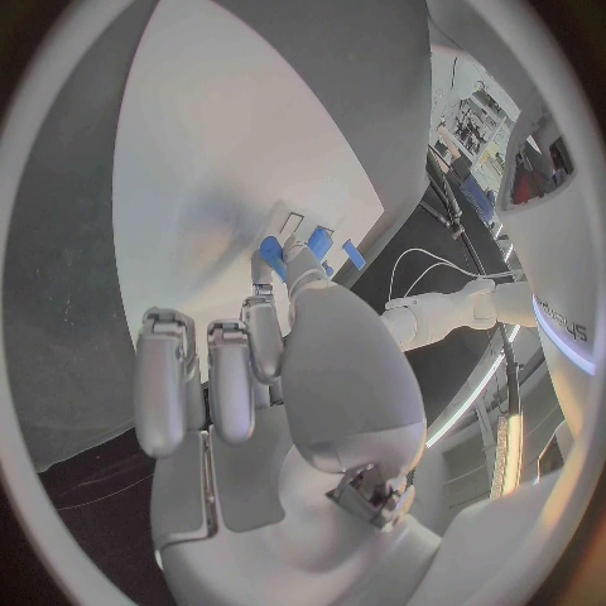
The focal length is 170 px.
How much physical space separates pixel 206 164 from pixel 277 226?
8.0 centimetres

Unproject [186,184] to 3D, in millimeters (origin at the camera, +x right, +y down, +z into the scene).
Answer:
(-59, -50, 71)

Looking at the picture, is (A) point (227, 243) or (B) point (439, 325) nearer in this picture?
(A) point (227, 243)

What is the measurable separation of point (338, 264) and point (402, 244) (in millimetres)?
505

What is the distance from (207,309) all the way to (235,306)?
3.7 cm

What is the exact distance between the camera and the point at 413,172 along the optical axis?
0.28 metres

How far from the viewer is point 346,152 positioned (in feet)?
0.44

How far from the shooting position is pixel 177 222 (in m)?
0.08

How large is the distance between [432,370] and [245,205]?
3.877ft

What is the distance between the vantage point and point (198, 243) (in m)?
0.10

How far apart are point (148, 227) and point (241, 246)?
0.245 feet

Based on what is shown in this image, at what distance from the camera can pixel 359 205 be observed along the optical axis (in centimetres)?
22.2

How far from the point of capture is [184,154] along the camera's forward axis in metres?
0.06

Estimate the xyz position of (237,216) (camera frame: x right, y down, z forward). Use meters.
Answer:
(-0.043, -0.049, 0.111)

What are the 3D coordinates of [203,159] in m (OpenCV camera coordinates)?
(-0.049, -0.059, 0.069)

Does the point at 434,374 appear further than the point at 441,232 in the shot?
Yes

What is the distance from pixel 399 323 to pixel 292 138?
40.5 cm

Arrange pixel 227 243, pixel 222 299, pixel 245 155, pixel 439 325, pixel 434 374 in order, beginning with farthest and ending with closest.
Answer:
pixel 434 374 > pixel 439 325 > pixel 222 299 > pixel 227 243 > pixel 245 155

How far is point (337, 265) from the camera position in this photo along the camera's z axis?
0.35 m

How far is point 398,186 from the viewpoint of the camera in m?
0.28

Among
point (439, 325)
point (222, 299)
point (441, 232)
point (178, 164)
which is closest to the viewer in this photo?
point (178, 164)

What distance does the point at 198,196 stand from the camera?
81 mm

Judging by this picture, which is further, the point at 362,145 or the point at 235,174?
the point at 362,145
